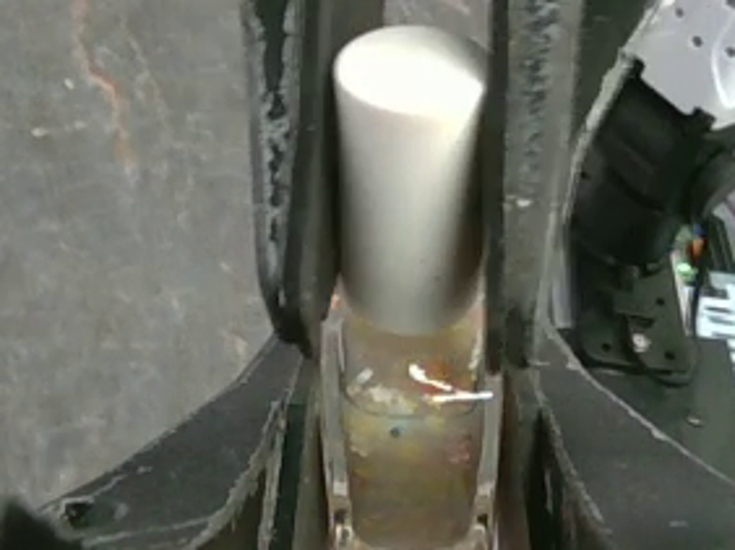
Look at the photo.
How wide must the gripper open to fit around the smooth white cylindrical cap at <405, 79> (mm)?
14

